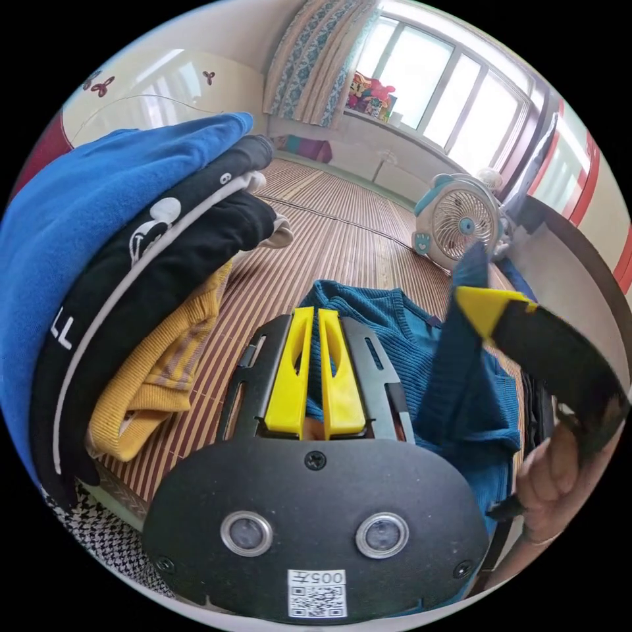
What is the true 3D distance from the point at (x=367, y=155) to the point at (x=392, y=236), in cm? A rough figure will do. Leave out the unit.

107

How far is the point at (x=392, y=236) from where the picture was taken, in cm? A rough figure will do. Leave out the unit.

54

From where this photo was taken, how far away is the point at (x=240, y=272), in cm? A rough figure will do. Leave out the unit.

28

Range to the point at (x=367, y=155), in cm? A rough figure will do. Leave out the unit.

102

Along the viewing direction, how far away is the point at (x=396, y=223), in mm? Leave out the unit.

657

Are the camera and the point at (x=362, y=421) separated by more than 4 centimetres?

Yes.

